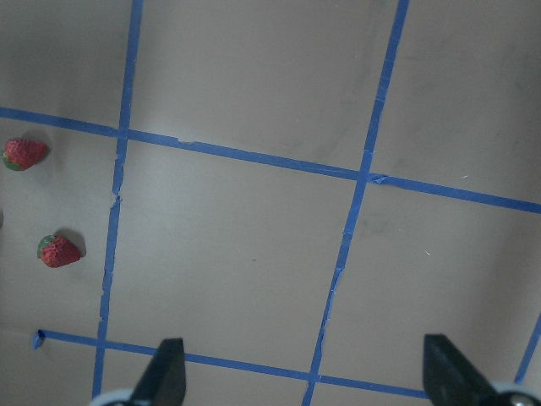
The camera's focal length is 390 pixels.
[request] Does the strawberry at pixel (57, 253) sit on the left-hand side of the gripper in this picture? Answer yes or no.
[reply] yes
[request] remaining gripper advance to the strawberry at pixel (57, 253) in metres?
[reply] 0.224 metres
